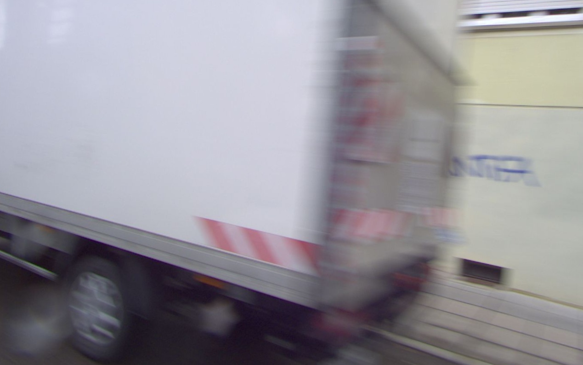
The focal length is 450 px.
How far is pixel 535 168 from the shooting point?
20.6 feet

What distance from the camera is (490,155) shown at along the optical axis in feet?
21.6

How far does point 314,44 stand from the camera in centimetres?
226

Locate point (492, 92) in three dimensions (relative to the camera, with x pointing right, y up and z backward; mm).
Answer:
(3015, 1289, -6615)

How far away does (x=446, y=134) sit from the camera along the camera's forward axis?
324 cm

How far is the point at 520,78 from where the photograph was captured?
641cm

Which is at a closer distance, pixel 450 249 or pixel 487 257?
pixel 450 249

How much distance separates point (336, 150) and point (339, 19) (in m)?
0.61

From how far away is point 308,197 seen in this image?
223 centimetres

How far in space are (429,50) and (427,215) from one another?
109 centimetres

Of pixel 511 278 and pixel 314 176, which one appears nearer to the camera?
pixel 314 176

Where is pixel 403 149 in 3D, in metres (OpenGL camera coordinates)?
(0.59, 0.16, -2.33)

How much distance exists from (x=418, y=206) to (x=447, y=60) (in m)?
1.19

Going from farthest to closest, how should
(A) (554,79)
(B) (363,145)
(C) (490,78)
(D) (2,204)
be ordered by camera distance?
(C) (490,78) > (A) (554,79) > (D) (2,204) > (B) (363,145)

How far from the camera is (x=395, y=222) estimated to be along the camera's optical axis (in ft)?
8.63

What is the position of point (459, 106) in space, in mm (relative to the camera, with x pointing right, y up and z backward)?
(1314, 565, -3446)

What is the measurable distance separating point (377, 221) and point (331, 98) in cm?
69

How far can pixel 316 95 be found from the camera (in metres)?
2.24

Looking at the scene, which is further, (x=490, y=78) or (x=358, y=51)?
(x=490, y=78)

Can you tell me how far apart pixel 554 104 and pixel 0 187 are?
21.6 ft

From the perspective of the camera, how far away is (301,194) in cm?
226

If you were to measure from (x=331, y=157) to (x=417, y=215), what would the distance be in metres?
1.00

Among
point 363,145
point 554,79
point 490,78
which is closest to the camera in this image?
point 363,145
